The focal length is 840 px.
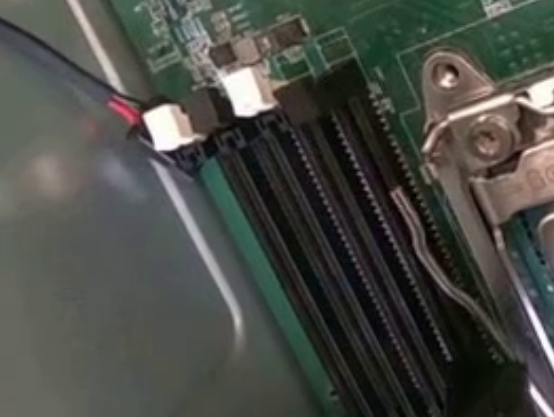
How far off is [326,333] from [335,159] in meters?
0.042

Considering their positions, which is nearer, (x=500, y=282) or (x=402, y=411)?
(x=500, y=282)

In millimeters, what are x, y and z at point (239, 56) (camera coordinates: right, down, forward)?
(-7, -31, 172)

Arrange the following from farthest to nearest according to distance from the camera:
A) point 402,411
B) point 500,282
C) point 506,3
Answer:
point 402,411
point 500,282
point 506,3

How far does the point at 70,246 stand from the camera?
0.163 m

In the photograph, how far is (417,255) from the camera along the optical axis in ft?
0.552

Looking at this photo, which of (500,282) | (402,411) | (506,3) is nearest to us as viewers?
(506,3)

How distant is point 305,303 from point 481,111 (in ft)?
0.206

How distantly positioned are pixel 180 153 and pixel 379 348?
0.195ft

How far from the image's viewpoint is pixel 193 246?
188 millimetres

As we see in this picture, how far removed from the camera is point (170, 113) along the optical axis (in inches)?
6.43

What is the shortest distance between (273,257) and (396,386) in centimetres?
4.0

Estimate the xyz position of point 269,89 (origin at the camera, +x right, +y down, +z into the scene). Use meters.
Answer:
(-0.001, -0.021, 0.152)

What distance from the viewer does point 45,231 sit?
160mm

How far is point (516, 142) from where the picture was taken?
0.145 m

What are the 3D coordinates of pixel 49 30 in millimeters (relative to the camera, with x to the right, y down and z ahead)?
(-44, -35, 172)

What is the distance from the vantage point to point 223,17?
0.170m

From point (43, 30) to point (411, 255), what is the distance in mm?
85

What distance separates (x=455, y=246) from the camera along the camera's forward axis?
0.540 feet

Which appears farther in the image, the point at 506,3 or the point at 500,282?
the point at 500,282

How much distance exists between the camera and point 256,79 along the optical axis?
0.151 meters

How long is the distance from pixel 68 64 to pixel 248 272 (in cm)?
5.9
